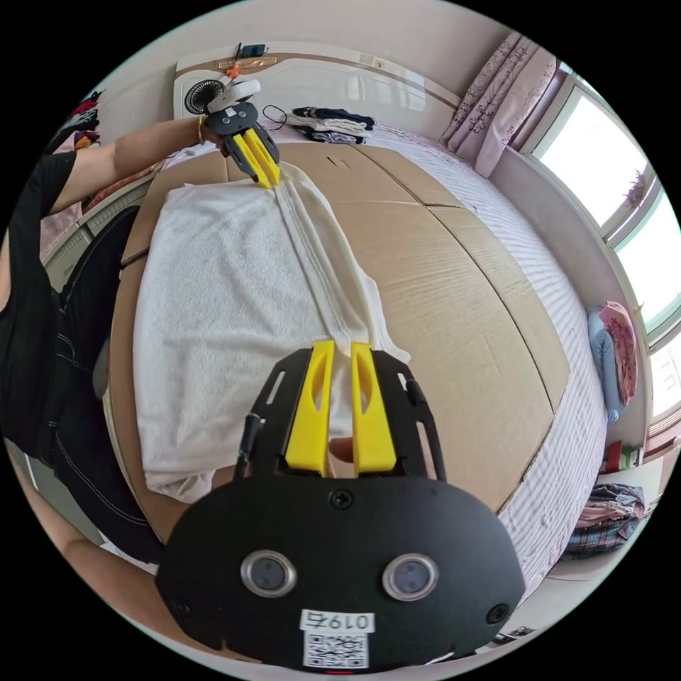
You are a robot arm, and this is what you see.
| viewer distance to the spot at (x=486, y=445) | 30.2 cm |
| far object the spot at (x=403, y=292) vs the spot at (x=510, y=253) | The spot at (x=510, y=253) |
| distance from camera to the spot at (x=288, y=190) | 41.3 cm |
